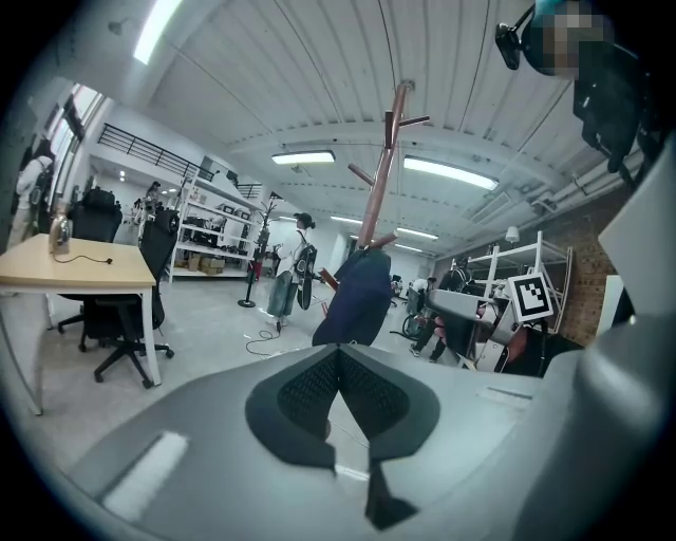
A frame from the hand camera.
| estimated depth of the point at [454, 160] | 1.7 m |
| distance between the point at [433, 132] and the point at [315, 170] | 2.4 m |
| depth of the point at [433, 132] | 1.3 m |
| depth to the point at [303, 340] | 1.9 m |
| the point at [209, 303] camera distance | 2.0 m |
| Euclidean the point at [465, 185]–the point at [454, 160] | 0.6 m |
